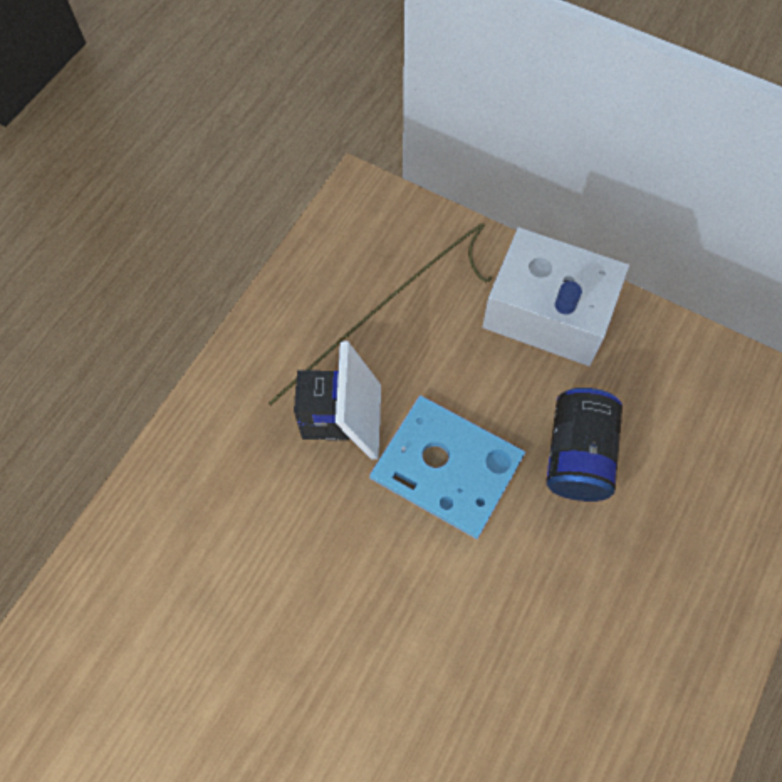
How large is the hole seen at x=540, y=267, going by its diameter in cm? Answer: About 2.8 centimeters
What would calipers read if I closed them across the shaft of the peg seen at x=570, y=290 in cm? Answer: About 2.5 centimeters
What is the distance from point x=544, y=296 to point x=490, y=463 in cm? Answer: About 20.3 centimeters
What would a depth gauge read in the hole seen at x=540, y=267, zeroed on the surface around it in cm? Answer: About 0.9 centimeters
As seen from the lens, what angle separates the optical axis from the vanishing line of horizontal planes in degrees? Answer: About 66 deg
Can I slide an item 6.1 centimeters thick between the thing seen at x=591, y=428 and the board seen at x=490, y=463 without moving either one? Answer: No
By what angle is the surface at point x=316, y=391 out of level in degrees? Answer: About 0 deg
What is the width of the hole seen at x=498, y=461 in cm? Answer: About 2.9 centimeters
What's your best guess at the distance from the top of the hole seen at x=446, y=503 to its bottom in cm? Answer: About 1.0 centimeters
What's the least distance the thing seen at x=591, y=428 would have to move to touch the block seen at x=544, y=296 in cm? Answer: About 6.2 centimeters
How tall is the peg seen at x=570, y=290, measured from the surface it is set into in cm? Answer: About 3.3 centimeters
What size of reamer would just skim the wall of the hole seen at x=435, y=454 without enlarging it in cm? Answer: About 3.2 centimeters
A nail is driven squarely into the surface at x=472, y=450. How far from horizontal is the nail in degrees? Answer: About 90 deg
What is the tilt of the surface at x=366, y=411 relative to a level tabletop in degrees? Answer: About 73 deg
